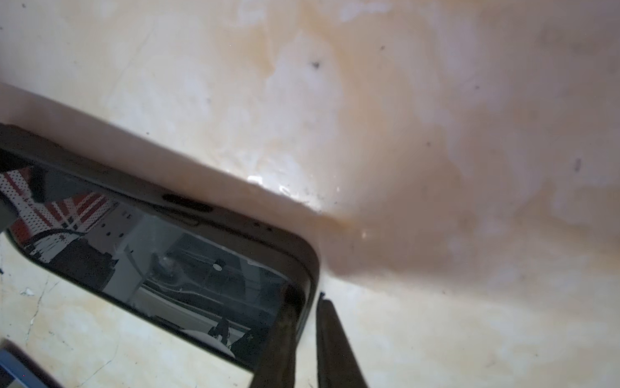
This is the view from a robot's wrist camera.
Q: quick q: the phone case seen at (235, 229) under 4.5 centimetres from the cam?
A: No
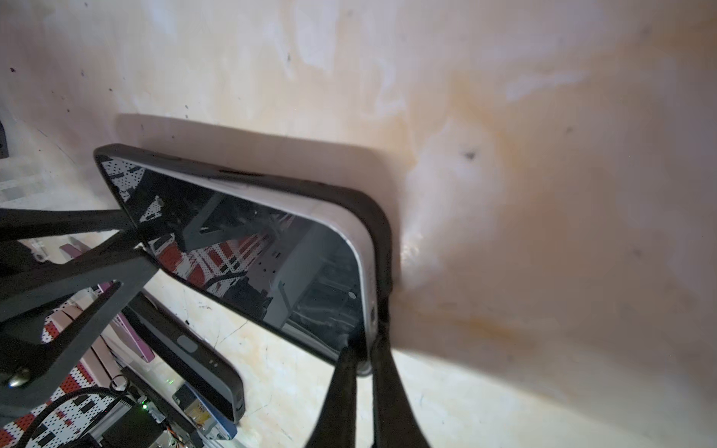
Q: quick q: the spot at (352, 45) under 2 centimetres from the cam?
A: No
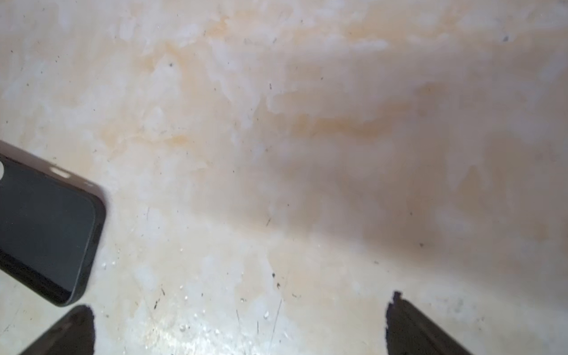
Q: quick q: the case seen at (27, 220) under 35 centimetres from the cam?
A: Yes
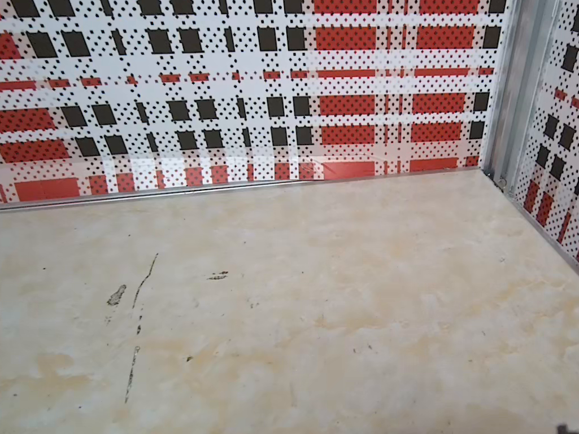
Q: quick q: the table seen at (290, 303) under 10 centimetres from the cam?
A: No
